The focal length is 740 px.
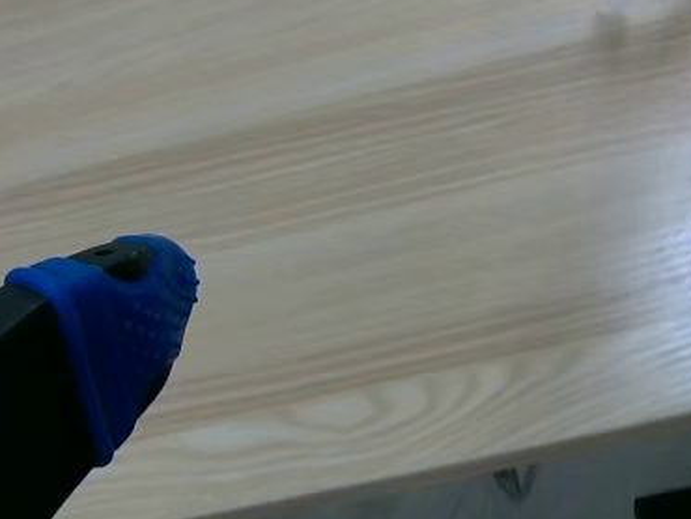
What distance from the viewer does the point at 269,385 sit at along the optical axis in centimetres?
30.4

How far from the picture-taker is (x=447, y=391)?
27.7cm

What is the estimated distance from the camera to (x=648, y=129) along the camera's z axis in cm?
31.5

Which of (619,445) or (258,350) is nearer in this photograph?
(619,445)

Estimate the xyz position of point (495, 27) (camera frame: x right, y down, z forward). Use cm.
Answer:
(8.0, -12.5, 38.4)

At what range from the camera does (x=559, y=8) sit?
377mm

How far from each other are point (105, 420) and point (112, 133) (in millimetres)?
355

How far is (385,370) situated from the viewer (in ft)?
0.955

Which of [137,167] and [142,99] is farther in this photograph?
[142,99]

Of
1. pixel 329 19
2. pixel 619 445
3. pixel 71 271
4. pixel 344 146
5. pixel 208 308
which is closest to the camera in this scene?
pixel 71 271

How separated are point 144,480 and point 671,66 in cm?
29.4

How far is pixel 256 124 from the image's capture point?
0.396 meters

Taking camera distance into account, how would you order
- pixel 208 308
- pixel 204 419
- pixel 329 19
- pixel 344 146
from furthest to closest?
1. pixel 329 19
2. pixel 344 146
3. pixel 208 308
4. pixel 204 419

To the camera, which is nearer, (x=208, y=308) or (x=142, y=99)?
(x=208, y=308)

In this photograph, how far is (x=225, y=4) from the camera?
0.470 metres

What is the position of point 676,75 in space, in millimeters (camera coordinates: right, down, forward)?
(155, -86, 327)

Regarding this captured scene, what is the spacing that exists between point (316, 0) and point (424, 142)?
0.149 metres

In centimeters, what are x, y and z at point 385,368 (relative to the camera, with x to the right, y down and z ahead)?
(1.6, 4.3, 29.2)

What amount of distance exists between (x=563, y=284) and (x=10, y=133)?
0.342 meters

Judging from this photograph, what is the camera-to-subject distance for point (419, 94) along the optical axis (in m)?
0.373

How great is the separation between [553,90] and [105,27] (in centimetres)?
30.5

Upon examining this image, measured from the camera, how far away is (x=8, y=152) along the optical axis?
0.444 meters
